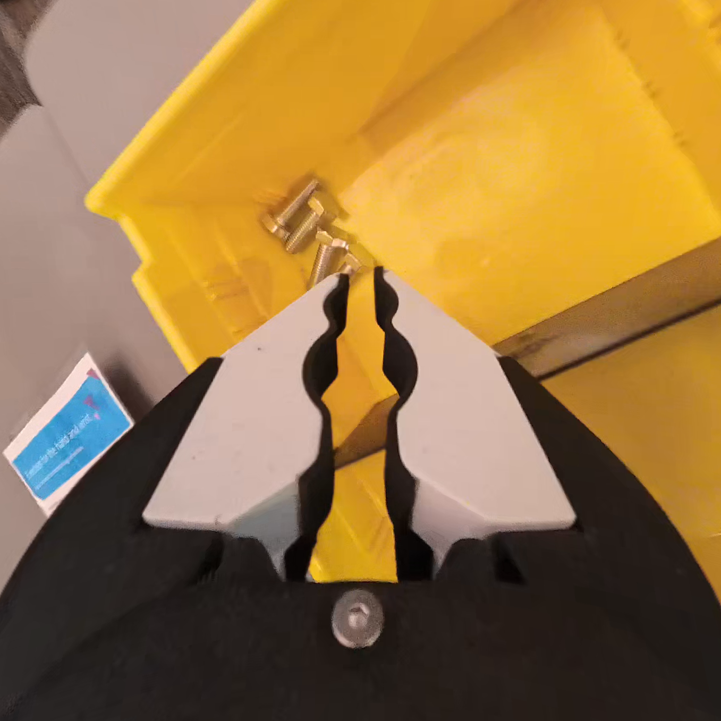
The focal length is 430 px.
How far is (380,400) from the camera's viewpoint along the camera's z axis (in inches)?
10.14

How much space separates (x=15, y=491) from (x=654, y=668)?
1.855 feet

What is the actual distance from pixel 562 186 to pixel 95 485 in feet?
0.68

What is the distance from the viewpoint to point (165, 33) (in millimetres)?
235

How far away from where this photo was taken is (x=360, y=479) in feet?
0.71

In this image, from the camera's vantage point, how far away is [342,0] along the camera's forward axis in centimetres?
12.4

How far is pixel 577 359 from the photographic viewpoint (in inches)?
5.57

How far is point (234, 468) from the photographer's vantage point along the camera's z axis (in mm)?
73

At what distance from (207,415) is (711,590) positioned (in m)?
0.08

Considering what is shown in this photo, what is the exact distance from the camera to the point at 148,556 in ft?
0.20

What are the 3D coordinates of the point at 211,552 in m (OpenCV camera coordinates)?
(-0.021, 0.026, 0.063)

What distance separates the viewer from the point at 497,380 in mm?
90

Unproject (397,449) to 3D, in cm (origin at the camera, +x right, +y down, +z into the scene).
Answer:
(0.7, 1.5, 7.6)

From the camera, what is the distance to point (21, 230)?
33.6 centimetres

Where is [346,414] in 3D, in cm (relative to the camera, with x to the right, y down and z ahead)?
(-0.7, 2.6, 22.6)
